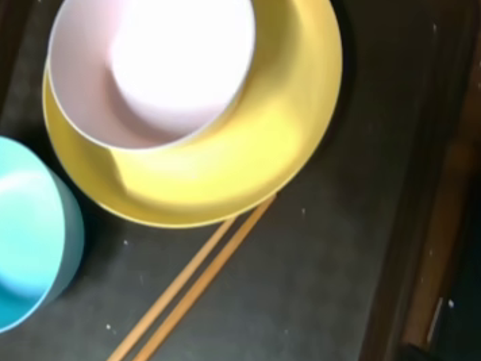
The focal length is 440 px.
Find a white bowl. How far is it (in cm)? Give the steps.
Pixel: (152, 46)
Opposite edges: (47, 66), (249, 66)
Span in pixels = 249 - 47 = 202 px
Physical span ≈ 11.8 cm
Distance from the camera = focal length * physical span / span in pixels = 440 * 11.8 / 202 = 25.7 cm
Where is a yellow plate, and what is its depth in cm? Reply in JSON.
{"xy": [184, 185], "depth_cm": 27.4}
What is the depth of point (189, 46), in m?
0.277
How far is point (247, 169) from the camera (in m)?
0.262
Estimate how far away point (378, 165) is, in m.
0.247
